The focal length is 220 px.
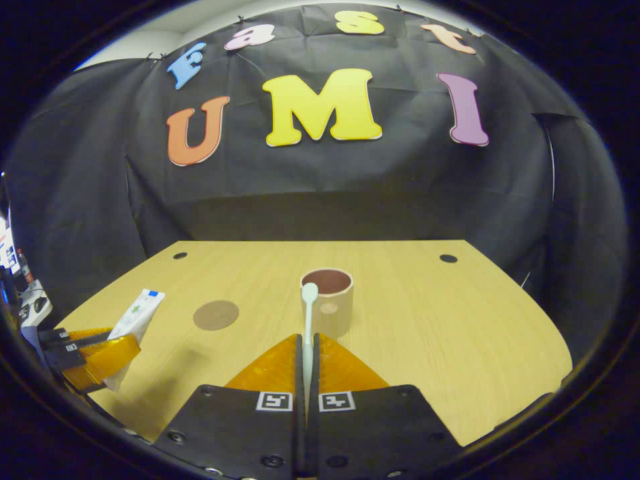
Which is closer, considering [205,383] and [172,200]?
[205,383]

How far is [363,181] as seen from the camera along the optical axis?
0.602 meters

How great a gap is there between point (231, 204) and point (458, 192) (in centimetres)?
72.6

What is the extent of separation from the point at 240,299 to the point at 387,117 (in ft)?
2.147

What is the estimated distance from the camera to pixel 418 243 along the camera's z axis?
2.068ft

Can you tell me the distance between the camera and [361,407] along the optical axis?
0.184ft

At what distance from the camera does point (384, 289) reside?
418mm

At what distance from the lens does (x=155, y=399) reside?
0.151 meters

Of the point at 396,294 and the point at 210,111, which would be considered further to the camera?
the point at 210,111

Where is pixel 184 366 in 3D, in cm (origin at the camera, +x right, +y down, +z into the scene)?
(-20.0, 20.9, 22.7)

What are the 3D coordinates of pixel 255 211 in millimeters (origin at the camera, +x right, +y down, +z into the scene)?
(-202, -107, 677)

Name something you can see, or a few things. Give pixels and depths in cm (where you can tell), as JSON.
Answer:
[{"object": "desktop", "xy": [445, 320], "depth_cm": 30.7}, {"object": "toothpaste tube", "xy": [135, 320]}, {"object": "pale toothbrush", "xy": [309, 313]}, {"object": "round brown coaster", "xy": [216, 315], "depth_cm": 35.3}]

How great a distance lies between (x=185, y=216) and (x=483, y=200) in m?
1.052

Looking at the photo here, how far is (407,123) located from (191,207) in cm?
77.5

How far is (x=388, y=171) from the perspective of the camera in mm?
580

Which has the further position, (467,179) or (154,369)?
(467,179)

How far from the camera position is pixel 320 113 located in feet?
1.778

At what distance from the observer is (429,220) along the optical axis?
0.626 meters
